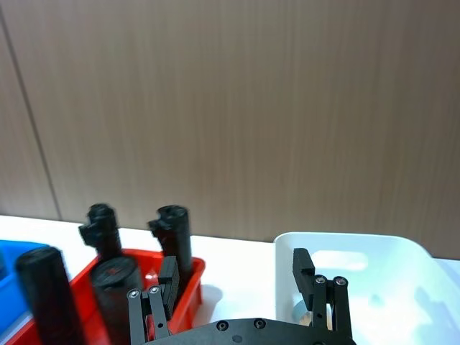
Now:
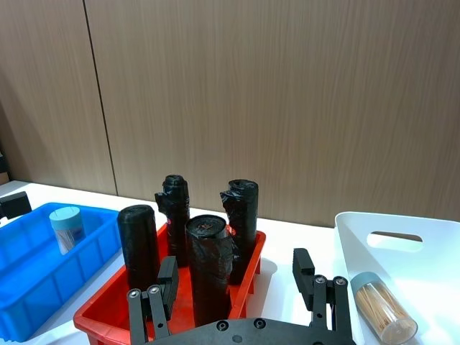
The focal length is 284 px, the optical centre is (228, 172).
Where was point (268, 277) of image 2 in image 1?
[211, 306]
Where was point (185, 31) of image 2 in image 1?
[114, 45]
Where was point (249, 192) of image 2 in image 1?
[178, 221]
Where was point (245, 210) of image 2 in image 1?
[176, 240]
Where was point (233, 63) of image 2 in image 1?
[168, 77]
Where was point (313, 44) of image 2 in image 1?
[247, 54]
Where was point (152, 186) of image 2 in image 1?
hidden
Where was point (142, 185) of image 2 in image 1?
[86, 209]
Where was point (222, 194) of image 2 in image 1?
[150, 223]
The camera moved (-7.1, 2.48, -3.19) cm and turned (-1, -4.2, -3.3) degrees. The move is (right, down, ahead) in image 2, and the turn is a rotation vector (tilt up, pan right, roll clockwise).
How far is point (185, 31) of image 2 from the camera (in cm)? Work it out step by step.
Same point in image 1: (114, 45)
Lens distortion: small
Without the rotation = (114, 45) rotated by (1, 4.2, 3.3) degrees = (144, 37)
Parallax in x = 144 - 185 = -41 px
Pixels from centre = 144 - 228 = -84 px
Depth = (focal length * move right - pixels from centre * move ahead) / parallax = (284 * (-7.1) - (-84) * (-3.19)) / (-41) = (-2016.4 - 267.96) / (-41) = -2284.36 / (-41) = 55.7 cm
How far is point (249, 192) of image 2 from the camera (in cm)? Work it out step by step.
Same point in image 1: (178, 221)
Lens distortion: small
Without the rotation = (178, 221) rotated by (1, 4.2, 3.3) degrees = (197, 213)
Parallax in x = 197 - 249 = -52 px
Pixels from centre = 197 - 228 = -31 px
Depth = (focal length * move right - pixels from centre * move ahead) / parallax = (284 * (-7.1) - (-31) * (-3.19)) / (-52) = (-2016.4 - 98.89) / (-52) = -2115.29 / (-52) = 40.7 cm
